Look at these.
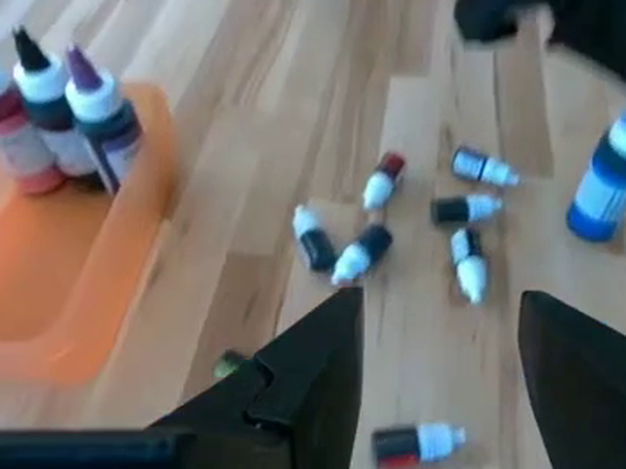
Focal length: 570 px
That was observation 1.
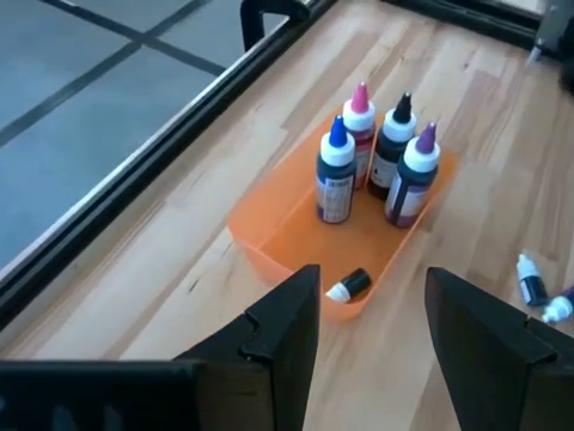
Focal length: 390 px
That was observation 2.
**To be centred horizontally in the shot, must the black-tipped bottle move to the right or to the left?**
Left.

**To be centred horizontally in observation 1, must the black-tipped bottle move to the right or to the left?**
Right.

